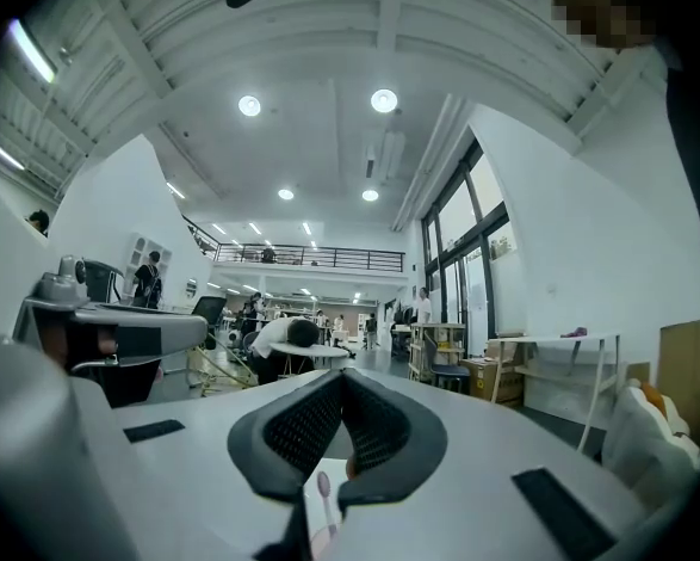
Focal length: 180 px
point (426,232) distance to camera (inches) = 206.6
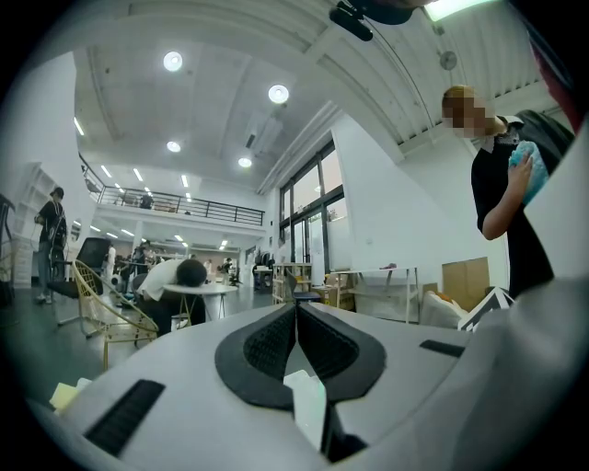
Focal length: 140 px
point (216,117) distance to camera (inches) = 124.3
